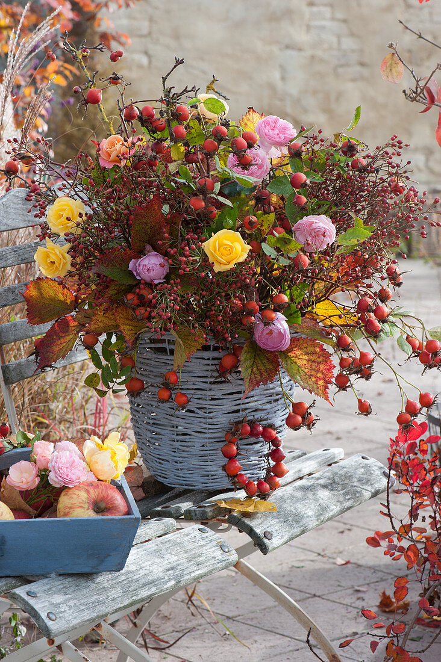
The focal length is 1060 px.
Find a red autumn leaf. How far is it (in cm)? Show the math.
Pixel: (308, 365)
Edge pixels: (290, 342), (331, 403)
Size in pixels = sqrt((331 - 290)^2 + (403 - 342)^2) = 73 px
True size: about 9.5 cm
Depth = focal length * true size / size in pixels = 1060 * 9.5 / 73 = 137.9 cm
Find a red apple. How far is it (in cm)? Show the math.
Pixel: (91, 501)
Edge pixels: (58, 502), (125, 500)
Size in pixels = sqrt((125 - 58)^2 + (502 - 500)^2) = 67 px
True size: about 8.1 cm
Depth = focal length * true size / size in pixels = 1060 * 8.1 / 67 = 128.1 cm
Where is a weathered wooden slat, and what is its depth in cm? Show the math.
Pixel: (125, 583)
Edge pixels: (30, 615), (229, 545)
Size in pixels = sqrt((229 - 30)^2 + (615 - 545)^2) = 211 px
True size: about 25.2 cm
Depth = focal length * true size / size in pixels = 1060 * 25.2 / 211 = 126.6 cm
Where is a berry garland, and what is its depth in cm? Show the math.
Pixel: (271, 455)
Edge pixels: (240, 422), (268, 496)
Size in pixels = sqrt((268 - 240)^2 + (496 - 422)^2) = 79 px
True size: about 10.7 cm
Depth = focal length * true size / size in pixels = 1060 * 10.7 / 79 = 143.6 cm
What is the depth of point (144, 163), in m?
1.368
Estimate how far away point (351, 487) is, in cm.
157.8
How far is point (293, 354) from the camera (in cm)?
138.3
